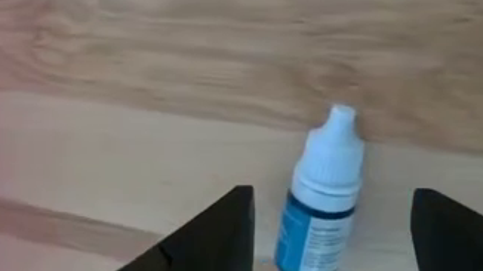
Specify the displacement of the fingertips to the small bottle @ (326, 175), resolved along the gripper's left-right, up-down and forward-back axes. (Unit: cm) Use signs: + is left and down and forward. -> (0.2, -0.1, 1.4)
